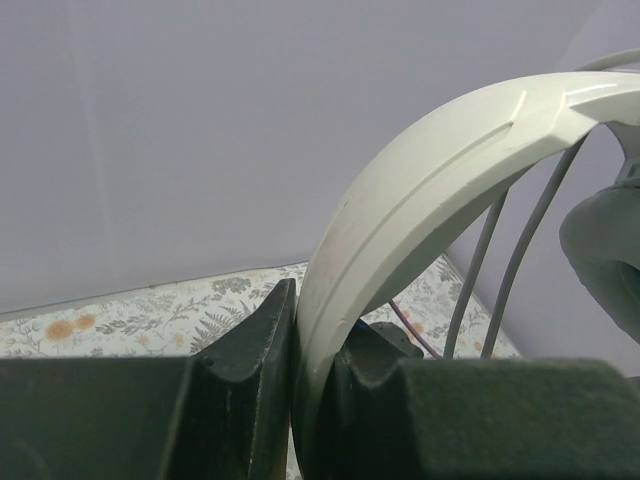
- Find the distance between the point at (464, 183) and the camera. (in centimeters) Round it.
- Approximately 8 cm.
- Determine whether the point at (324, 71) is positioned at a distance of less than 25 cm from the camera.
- No.
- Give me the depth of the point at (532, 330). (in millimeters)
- Depth: 878 mm.
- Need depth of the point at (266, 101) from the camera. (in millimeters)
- Depth: 590 mm.
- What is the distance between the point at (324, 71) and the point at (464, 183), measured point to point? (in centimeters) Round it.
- They're about 57 cm apart.
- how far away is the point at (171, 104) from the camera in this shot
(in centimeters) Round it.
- 53 cm.
